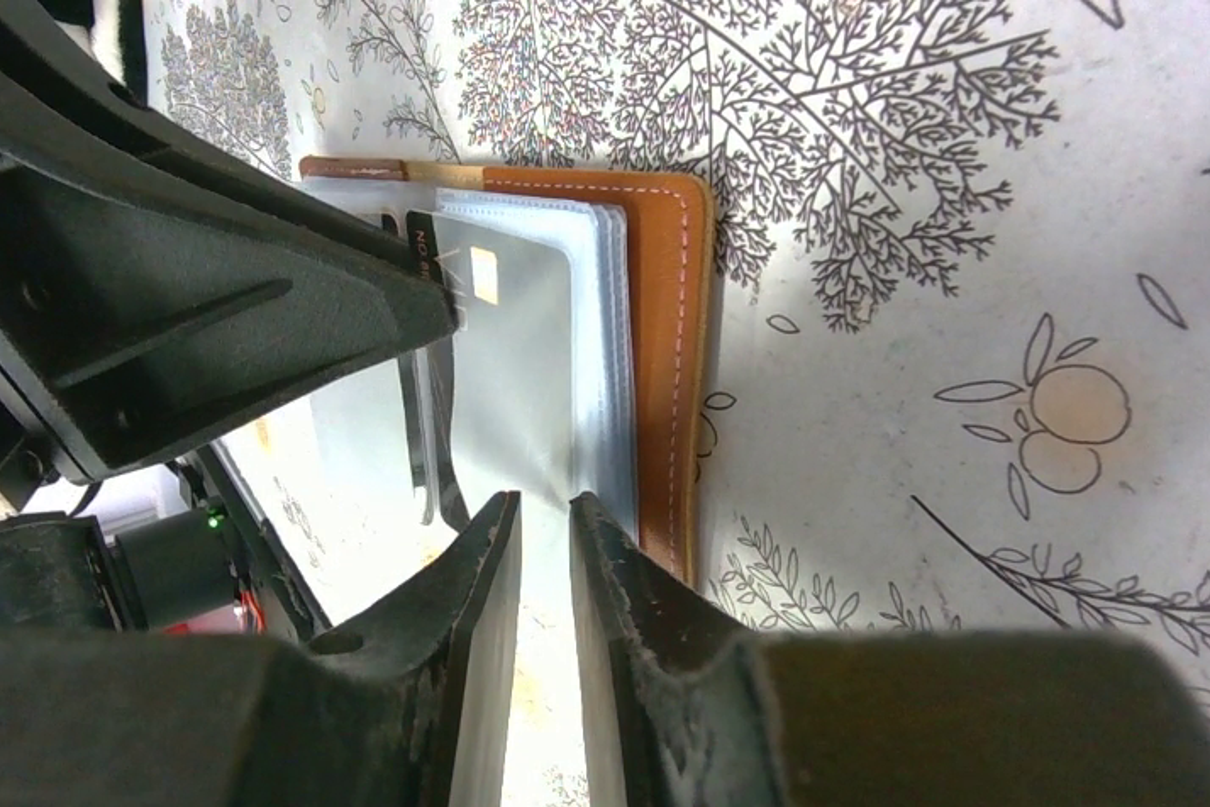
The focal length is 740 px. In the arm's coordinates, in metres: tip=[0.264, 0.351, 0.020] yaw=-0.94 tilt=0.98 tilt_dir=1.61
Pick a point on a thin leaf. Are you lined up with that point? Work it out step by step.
Thin leaf: at (1037, 348)
Spot straight below the gripper: (606, 481)
Gap right in the picture ≈ 0.075 m
Gap up in the picture ≈ 0.048 m
Picture right, in the arm's axes = (cos(yaw), sin(yaw)) = (cos(-0.94), sin(-0.94)) = (0.590, -0.808)
Picture up, in the arm's axes = (-sin(yaw), cos(yaw)) = (0.808, 0.590)
Move = gap right * picture right + gap up * picture up = 0.075 * (0.590, -0.808) + 0.048 * (0.808, 0.590) = (0.083, -0.032) m
Target = tip + move = (0.264, 0.351) + (0.083, -0.032) = (0.347, 0.319) m
Distance to move = sqrt(0.083^2 + (-0.032)^2) = 0.089 m
Lined up (within 0.02 m)? 0.089 >= 0.02, so no
